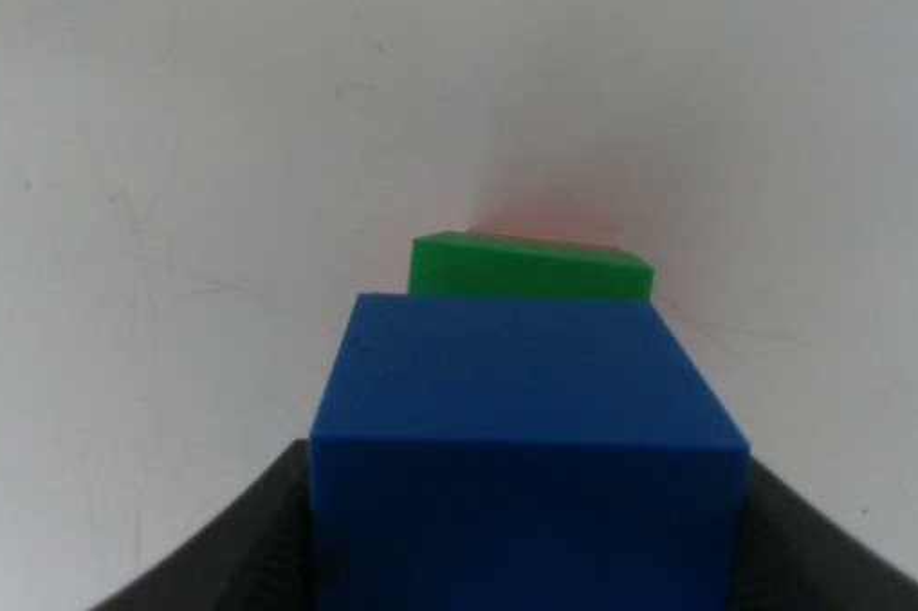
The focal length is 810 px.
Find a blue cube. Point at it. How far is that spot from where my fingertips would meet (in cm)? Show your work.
Where the fingertips would meet: at (503, 510), depth ≈ 11.9 cm
Blue cube: at (531, 449), depth ≈ 9.2 cm
Ahead = object depth - fingertip depth = 9.2 - 11.9 = -2.7 cm
Right of the fingertips ≈ 0.1 cm
Down from the fingertips ≈ -1.4 cm
Straight-line distance = √(ahead² + right² + down²) = √((-2.7)² + 0.1² + (-1.4)²) = 3.0 cm
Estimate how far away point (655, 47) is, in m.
0.250
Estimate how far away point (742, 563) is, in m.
0.100
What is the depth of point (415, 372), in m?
0.111
